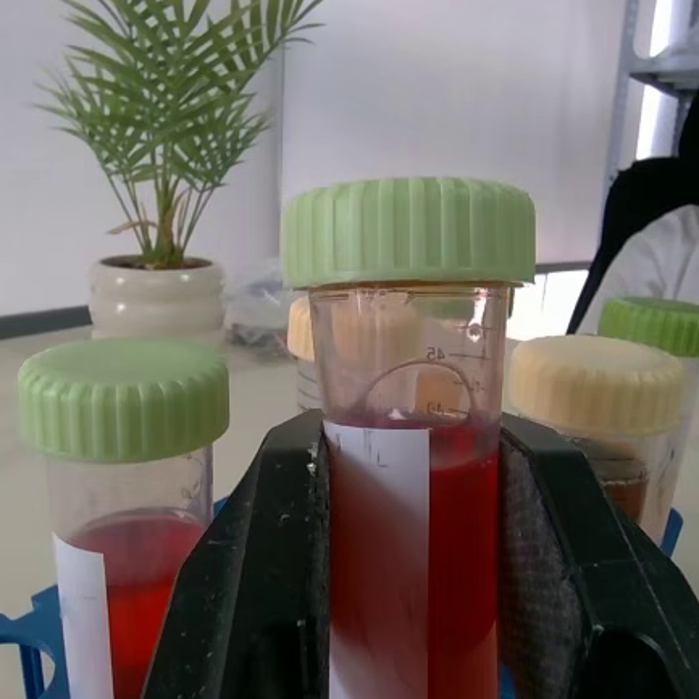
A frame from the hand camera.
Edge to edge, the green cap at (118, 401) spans 3.4 centimetres.
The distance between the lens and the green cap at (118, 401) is 10.1 centimetres.
